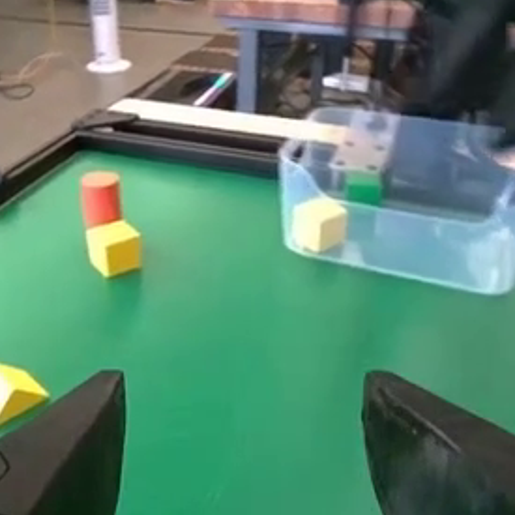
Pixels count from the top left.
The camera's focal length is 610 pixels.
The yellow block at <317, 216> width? 4.0 centimeters
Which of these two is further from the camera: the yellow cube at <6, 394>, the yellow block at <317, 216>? the yellow block
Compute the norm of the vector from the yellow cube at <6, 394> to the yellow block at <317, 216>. 25.9 centimeters
